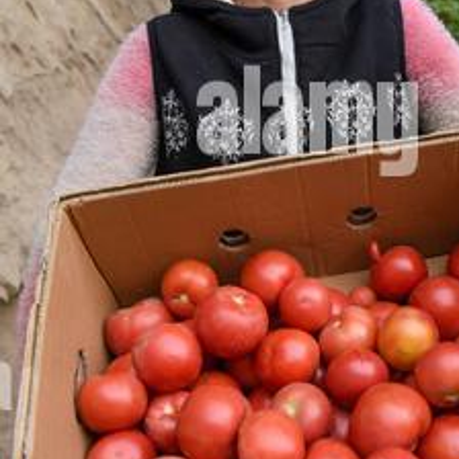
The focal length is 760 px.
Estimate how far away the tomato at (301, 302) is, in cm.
127.1
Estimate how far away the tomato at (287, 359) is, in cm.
120.2
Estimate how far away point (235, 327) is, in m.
1.212
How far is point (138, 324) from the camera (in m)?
1.284
